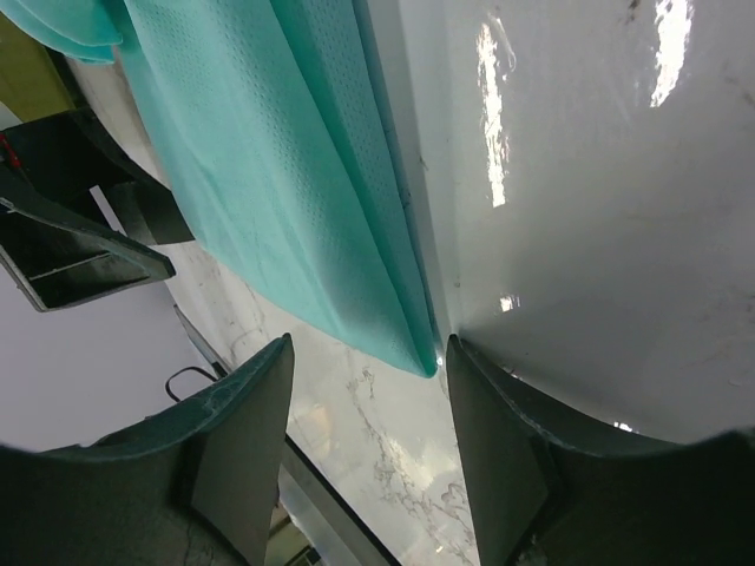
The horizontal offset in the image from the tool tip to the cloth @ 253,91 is 2.7 cm to the left.
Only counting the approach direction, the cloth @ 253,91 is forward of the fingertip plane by 2.6 cm.
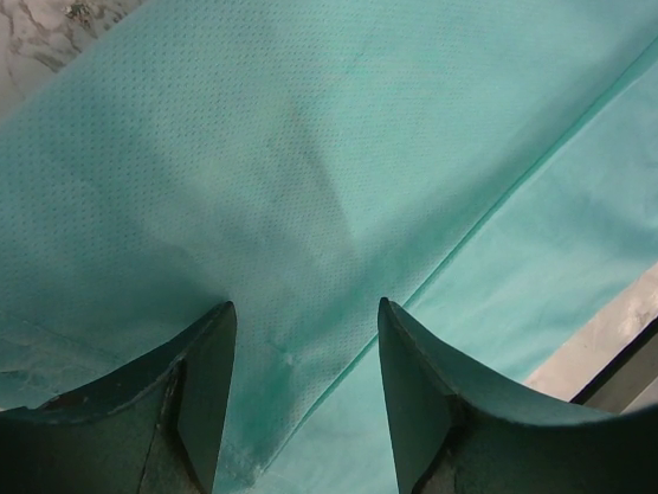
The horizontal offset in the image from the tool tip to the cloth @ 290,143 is 0.4 cm to the left.
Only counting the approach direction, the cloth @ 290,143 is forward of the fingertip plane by 3.1 cm.
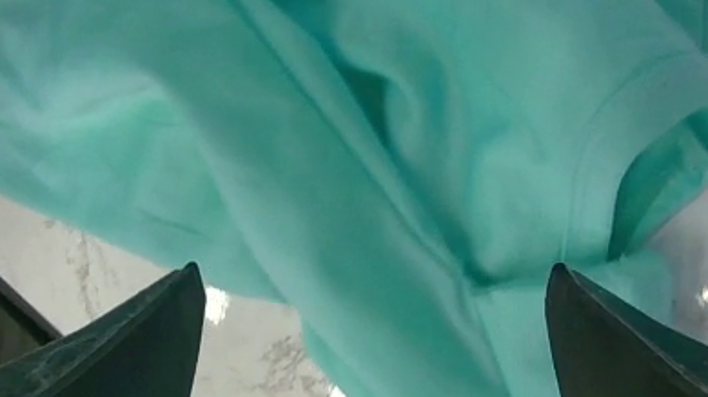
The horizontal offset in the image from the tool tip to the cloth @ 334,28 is 1.4 cm to the left.
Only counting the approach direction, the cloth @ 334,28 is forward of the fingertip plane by 13.2 cm.
